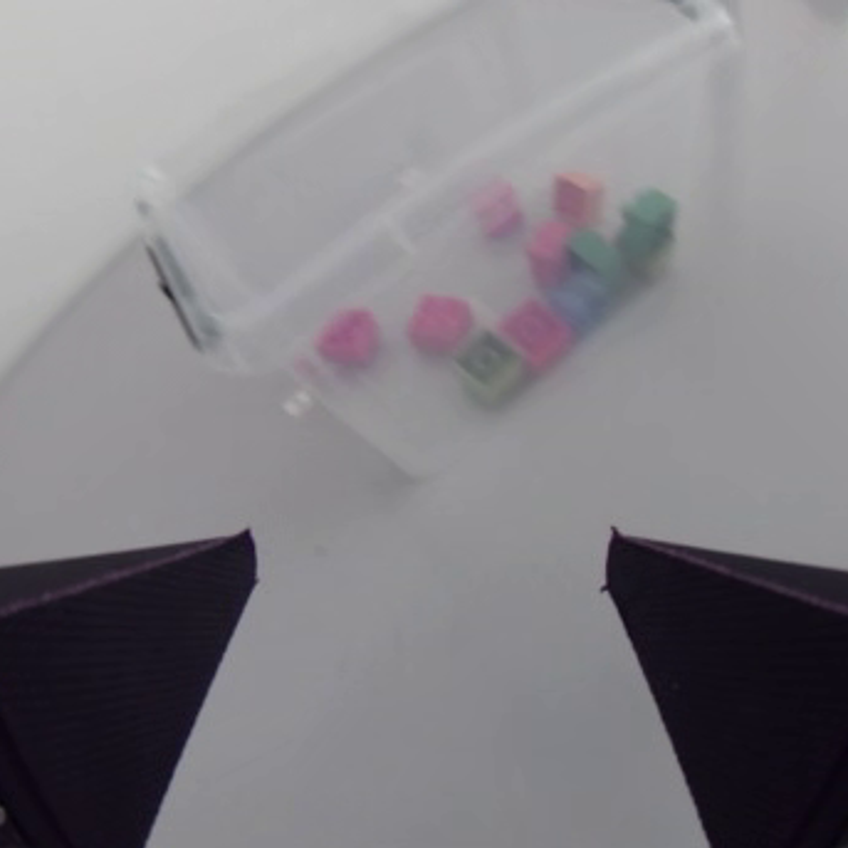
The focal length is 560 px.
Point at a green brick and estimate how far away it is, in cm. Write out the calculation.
Location: (493, 372)
Edges: (470, 390), (513, 346)
Span in pixels = √((513 − 470)² + (390 − 346)²) = 62 px
True span ≈ 3.3 cm
Distance = focal length × true span / span in pixels = 560 × 3.3 / 62 = 29.8 cm
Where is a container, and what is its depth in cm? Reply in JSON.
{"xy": [527, 114], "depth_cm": 17.5}
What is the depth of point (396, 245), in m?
0.17
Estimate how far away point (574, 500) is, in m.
0.29
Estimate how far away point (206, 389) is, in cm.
41.3
